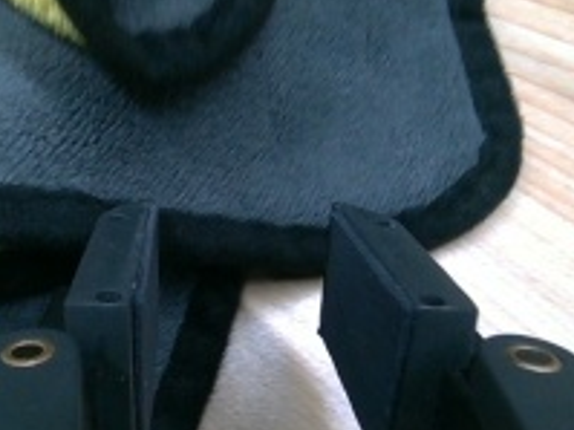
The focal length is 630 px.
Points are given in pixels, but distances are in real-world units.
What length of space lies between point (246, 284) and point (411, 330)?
0.197ft

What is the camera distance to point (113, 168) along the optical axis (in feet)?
0.42

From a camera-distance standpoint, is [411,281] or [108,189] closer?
[411,281]

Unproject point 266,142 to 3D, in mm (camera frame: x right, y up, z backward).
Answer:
(-5, 16, -145)

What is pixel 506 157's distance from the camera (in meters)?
0.15

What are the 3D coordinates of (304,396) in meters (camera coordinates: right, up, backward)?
(0.003, -0.035, -0.121)

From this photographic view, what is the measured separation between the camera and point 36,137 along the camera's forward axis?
0.408 ft

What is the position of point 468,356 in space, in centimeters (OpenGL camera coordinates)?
(2.0, -1.6, -7.3)

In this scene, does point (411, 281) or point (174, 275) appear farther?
point (174, 275)

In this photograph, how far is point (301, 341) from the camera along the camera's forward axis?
127mm

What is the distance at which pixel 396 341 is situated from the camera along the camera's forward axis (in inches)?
2.90

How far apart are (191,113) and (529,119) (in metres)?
0.08

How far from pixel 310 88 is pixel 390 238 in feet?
0.24

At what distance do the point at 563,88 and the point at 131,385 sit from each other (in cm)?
13.5

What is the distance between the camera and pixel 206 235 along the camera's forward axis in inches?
4.94

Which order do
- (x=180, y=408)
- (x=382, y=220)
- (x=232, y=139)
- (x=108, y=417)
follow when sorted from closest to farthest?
(x=108, y=417)
(x=382, y=220)
(x=180, y=408)
(x=232, y=139)

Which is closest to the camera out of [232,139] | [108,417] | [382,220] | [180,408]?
[108,417]

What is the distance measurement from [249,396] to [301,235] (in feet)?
0.11

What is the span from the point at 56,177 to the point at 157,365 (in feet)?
0.14

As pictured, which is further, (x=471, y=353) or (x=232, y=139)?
(x=232, y=139)

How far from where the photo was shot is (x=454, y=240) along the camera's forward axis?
0.452 ft

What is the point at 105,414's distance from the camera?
7.1cm

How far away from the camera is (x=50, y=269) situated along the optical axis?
0.380 feet
